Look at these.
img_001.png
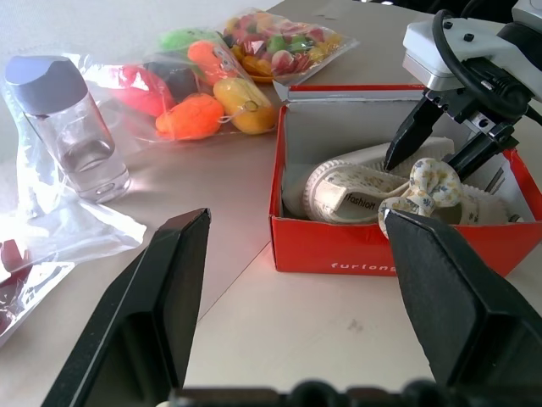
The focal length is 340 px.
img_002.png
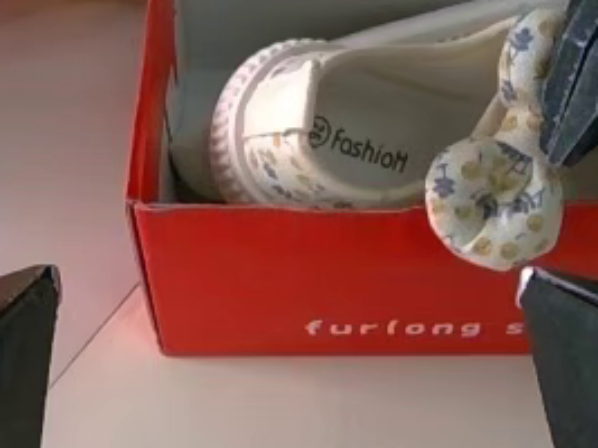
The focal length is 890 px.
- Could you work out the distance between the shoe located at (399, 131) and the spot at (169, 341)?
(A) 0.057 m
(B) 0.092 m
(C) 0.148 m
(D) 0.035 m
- B
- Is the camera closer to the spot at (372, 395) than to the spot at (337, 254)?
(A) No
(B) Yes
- A
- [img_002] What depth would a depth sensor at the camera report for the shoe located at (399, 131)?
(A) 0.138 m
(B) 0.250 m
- B
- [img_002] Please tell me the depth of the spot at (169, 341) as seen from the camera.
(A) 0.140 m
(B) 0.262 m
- B
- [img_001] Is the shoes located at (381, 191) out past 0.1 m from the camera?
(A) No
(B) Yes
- B
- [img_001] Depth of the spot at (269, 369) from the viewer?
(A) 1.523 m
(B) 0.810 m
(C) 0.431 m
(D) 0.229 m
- D
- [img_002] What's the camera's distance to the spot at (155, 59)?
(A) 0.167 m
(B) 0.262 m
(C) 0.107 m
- B
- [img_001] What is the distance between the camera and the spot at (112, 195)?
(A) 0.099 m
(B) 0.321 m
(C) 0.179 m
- B
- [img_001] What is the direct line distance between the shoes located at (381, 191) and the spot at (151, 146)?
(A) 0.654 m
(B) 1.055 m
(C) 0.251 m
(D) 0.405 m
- C
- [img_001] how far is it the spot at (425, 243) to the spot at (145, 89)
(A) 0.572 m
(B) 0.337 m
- B
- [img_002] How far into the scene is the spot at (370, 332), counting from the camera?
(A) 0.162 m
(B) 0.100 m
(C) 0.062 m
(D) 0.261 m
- D
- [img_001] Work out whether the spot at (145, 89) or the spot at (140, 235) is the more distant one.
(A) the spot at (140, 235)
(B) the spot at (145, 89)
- B
